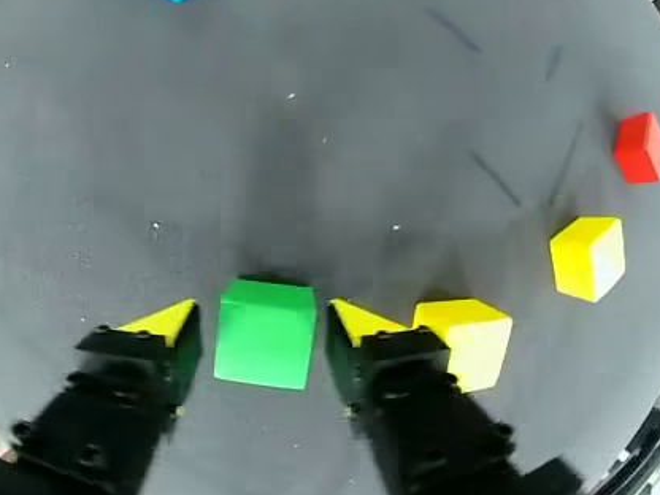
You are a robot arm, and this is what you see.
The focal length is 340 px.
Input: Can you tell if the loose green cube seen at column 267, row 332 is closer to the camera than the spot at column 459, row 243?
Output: yes
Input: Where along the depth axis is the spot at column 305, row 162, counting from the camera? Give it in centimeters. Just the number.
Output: 12.5
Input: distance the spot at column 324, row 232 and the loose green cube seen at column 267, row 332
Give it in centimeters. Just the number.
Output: 4.6
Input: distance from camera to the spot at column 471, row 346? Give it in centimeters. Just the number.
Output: 10.9
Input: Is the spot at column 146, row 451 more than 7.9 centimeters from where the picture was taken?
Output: no
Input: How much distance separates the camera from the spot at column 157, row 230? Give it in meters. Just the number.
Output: 0.121
